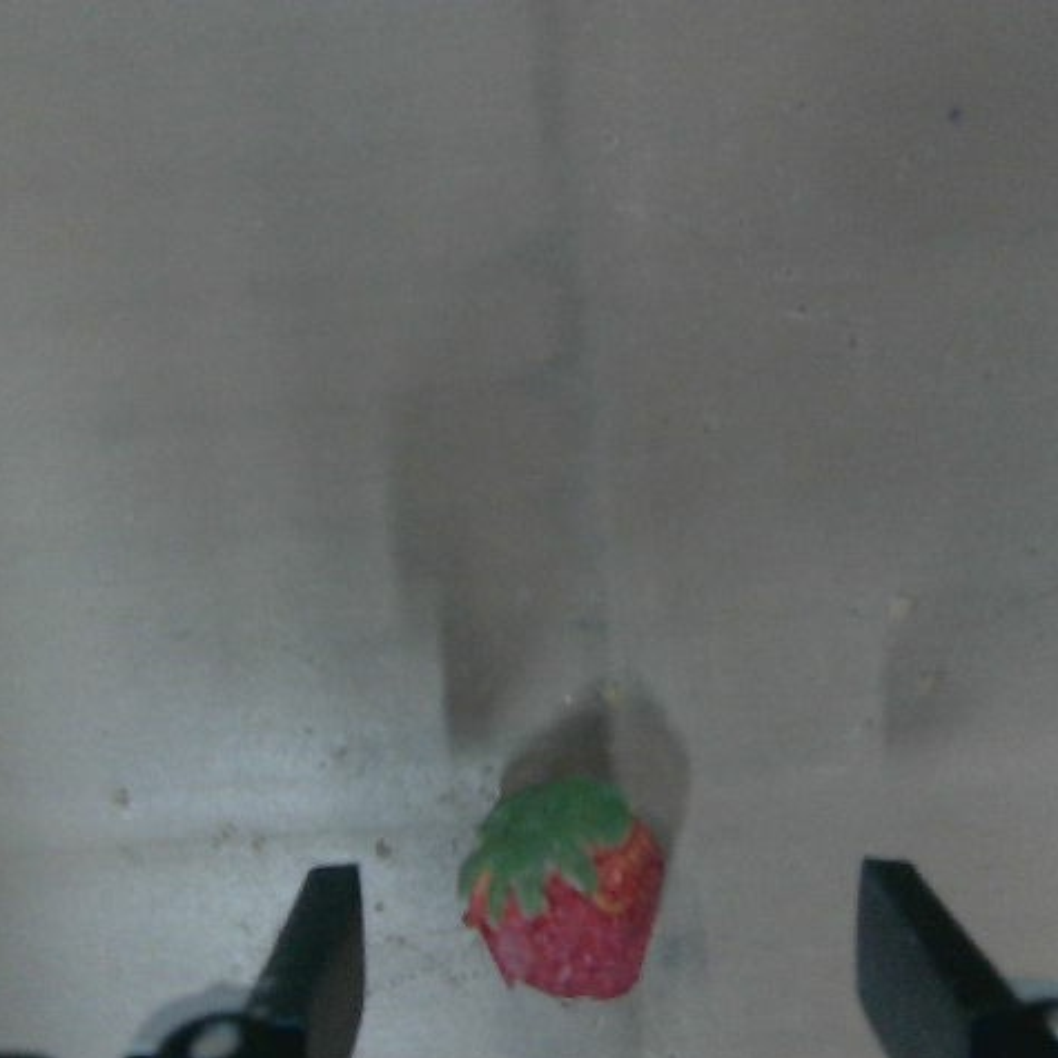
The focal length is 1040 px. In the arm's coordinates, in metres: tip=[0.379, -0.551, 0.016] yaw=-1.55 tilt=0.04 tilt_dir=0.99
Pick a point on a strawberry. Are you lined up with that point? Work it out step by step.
Strawberry: at (562, 878)
Where the gripper would land: (607, 910)
Error right in the image: about -0.007 m
Error up in the image: about 0.005 m
Image right, in the arm's axes = (cos(yaw), sin(yaw)) = (cos(-1.55), sin(-1.55)) = (0.021, -1.000)
Image up, in the arm's axes = (-sin(yaw), cos(yaw)) = (1.000, 0.021)
Move = error right * image right + error up * image up = -0.007 * (0.021, -1.000) + 0.005 * (1.000, 0.021) = (0.005, 0.007) m
Target = tip + move = (0.379, -0.551) + (0.005, 0.007) = (0.384, -0.544) m
Length of the move = sqrt(0.005^2 + 0.007^2) = 0.009 m
Lined up (within 0.02 m)? 0.009 < 0.02, so yes
